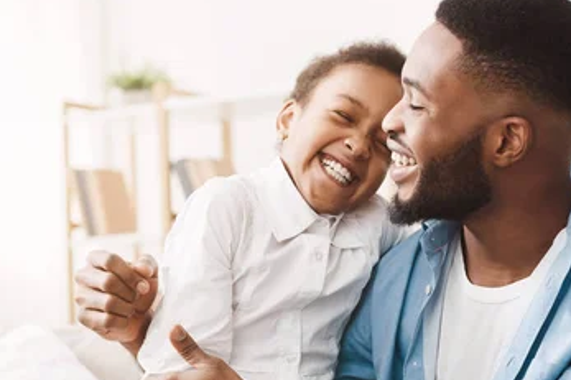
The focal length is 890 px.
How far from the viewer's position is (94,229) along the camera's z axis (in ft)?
11.9

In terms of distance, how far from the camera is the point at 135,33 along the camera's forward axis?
4136 mm

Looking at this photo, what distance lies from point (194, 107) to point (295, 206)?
1954 mm

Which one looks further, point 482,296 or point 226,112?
point 226,112

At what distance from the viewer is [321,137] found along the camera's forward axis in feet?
4.66

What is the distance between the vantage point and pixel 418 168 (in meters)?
1.31

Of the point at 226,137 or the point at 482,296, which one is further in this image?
the point at 226,137

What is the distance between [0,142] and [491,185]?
9.31ft

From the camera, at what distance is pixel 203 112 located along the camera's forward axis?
11.3 feet

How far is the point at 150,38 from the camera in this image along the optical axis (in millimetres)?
4082

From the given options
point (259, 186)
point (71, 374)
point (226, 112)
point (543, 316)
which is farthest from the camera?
point (226, 112)

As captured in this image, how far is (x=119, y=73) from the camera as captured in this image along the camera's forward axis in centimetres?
389

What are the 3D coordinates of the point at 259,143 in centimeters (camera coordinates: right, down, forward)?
(-11, -19, 365)

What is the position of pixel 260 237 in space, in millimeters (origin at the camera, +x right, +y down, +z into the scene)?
(-38, 73, 1358)

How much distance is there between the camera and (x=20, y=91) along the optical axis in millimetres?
3810

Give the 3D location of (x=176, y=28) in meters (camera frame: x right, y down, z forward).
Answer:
(-0.48, -0.71, 3.97)

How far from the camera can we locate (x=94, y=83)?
4156mm

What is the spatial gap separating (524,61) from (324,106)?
1.08 feet

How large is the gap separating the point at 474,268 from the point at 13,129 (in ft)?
9.21

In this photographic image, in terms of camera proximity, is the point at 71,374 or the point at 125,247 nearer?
the point at 71,374

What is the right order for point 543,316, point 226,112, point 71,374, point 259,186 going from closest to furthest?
point 543,316 < point 259,186 < point 71,374 < point 226,112

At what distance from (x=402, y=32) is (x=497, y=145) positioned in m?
2.01

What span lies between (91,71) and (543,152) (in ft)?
10.4
